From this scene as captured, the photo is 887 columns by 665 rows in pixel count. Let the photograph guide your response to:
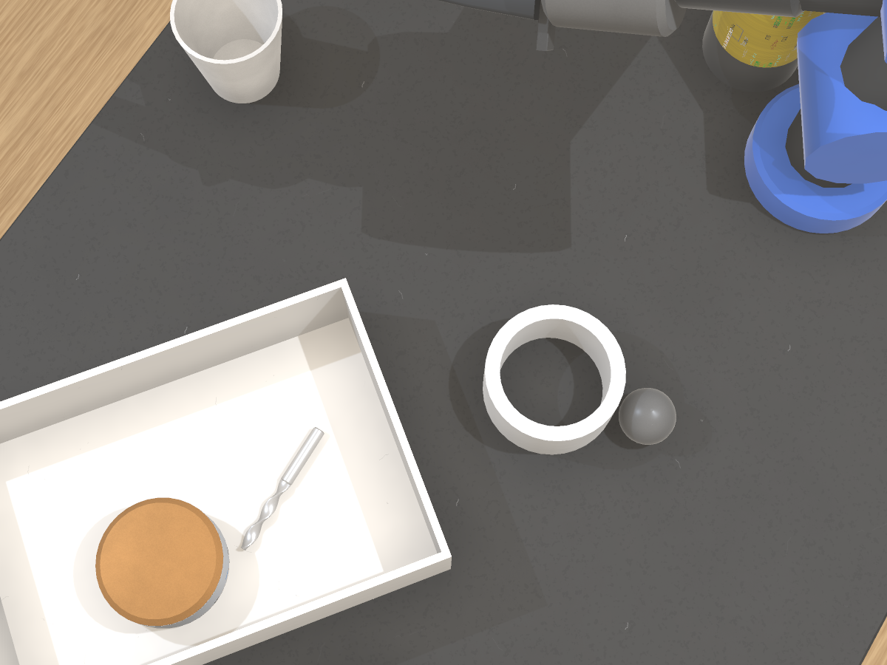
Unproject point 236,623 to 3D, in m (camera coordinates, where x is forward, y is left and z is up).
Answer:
(0.895, 0.141, -0.198)

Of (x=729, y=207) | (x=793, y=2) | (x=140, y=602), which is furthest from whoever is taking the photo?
(x=729, y=207)

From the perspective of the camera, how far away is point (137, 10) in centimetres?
193.6

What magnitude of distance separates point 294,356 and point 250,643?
0.669ft

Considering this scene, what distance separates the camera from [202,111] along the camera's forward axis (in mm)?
1004

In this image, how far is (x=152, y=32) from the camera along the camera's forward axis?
6.320 ft

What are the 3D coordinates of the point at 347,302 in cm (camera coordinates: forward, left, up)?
(88.5, 6.5, 2.0)

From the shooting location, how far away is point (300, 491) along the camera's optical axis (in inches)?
36.22

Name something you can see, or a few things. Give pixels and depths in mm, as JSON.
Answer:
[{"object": "can", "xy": [162, 563], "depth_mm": 871}]

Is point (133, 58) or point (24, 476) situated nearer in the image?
point (24, 476)

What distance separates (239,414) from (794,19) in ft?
1.556

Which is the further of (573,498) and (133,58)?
(133,58)

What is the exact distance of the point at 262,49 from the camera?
92.2cm

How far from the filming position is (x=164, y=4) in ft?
6.361

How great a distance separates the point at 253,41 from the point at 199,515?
37.3 centimetres

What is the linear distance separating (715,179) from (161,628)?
51.6 cm

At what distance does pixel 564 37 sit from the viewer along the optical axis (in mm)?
1022

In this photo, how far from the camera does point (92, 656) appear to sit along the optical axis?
88.9 centimetres
